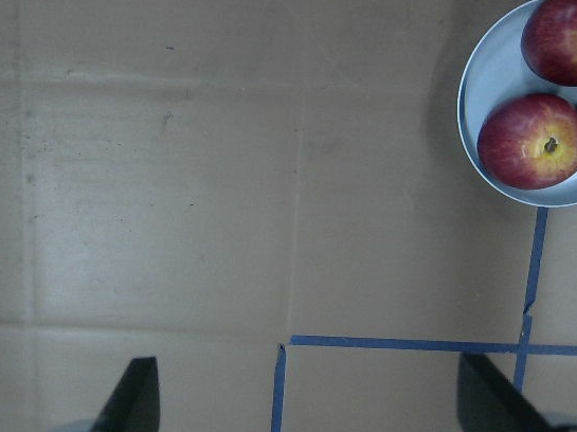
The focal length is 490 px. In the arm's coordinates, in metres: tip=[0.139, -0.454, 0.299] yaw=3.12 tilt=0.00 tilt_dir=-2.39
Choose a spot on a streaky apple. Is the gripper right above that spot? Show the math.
Streaky apple: pixel (532, 144)
Where the gripper would land: (282, 222)
Offset right in the image: about 0.194 m
Offset up in the image: about 0.071 m
Image right, in the arm's axes = (cos(yaw), sin(yaw)) = (cos(3.12), sin(3.12)) = (-1.000, 0.022)
Image up, in the arm's axes = (-sin(yaw), cos(yaw)) = (-0.022, -1.000)
Move = offset right * image right + offset up * image up = 0.194 * (-1.000, 0.022) + 0.071 * (-0.022, -1.000) = (-0.196, -0.067) m
Goal = tip + move = (0.139, -0.454) + (-0.196, -0.067) = (-0.057, -0.521) m
Length of the move = sqrt((-0.196)^2 + (-0.067)^2) = 0.207 m
Lined up (within 0.02 m)? 0.207 >= 0.02, so no
